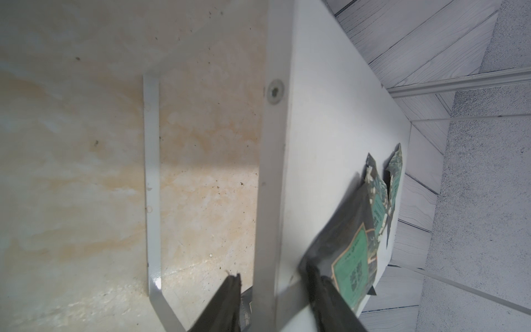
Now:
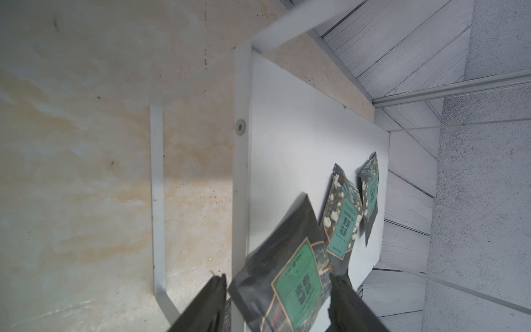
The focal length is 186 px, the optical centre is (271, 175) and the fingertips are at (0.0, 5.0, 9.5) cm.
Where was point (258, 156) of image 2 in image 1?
[297, 135]
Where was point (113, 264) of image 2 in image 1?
[99, 263]
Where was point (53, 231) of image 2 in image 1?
[22, 223]
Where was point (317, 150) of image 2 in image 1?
[352, 135]
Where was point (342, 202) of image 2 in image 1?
[373, 199]
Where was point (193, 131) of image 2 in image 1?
[194, 109]
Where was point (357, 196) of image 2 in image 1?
[385, 192]
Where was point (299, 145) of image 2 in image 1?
[338, 126]
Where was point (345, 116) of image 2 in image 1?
[380, 98]
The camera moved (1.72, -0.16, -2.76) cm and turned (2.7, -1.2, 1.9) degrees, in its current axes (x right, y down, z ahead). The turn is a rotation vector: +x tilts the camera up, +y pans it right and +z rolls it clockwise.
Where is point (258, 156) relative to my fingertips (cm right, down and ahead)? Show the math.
Same point in image 1: (297, 135)
Lens distortion: small
Without the rotation = (297, 135) rotated by (-2.7, 1.2, -1.9) degrees = (300, 143)
Disparity in x = 300 - 258 = 42 px
Pixels from centre = 300 - 271 = 29 px
Depth = (focal length × move right - pixels from centre × move ahead) / disparity = (186 × 1.72 - 29 × (-2.76)) / 42 = (319.92 - (-80.04)) / 42 = 399.96 / 42 = 9.5 cm
Right of the camera = (x - centre x) × depth / focal length = (258 - 271) × 9.5 / 186 = -0.7 cm
Down from the camera = (y - centre y) × depth / focal length = (156 - 175) × 9.5 / 186 = -1.0 cm
From the fingertips = (right, down, depth) - fingertips = (-0.7, -1.0, 9.5) - (0.0, 5.0, 9.5) = (-0.7, -6.0, 0.0) cm
Between the fingers? no
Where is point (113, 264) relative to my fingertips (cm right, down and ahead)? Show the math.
Same point in image 1: (99, 263)
Lens distortion: small
Without the rotation = (99, 263) rotated by (-2.7, 1.2, -1.9) degrees = (105, 278)
Disparity in y = 278 - 264 = 14 px
Pixels from centre = 278 - 175 = 103 px
Depth = (focal length × move down - pixels from centre × move ahead) / disparity = (186 × (-0.16) - 103 × (-2.76)) / 14 = (-29.76 - (-284.28)) / 14 = 254.52 / 14 = 18.2 cm
Right of the camera ≈ -15.6 cm
Down from the camera ≈ 8.1 cm
From the fingertips = (right, down, depth) - fingertips = (-15.6, 8.1, 18.2) - (0.0, 5.0, 9.5) = (-15.6, 3.1, 8.7) cm
Between the fingers? no
